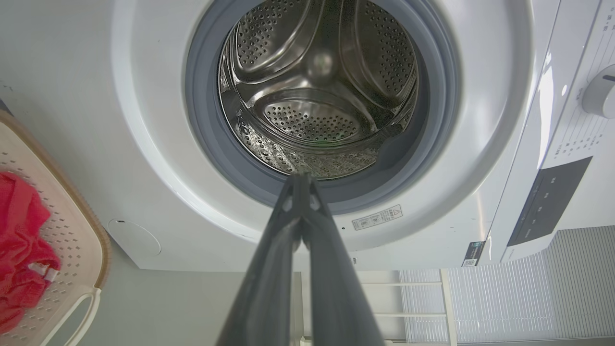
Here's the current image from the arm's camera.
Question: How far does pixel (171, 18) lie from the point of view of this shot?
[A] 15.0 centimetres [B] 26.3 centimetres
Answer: [B]

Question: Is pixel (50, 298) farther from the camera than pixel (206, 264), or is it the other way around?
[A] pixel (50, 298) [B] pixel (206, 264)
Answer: [B]

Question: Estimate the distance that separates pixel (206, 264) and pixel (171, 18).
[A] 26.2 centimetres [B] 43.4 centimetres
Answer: [B]

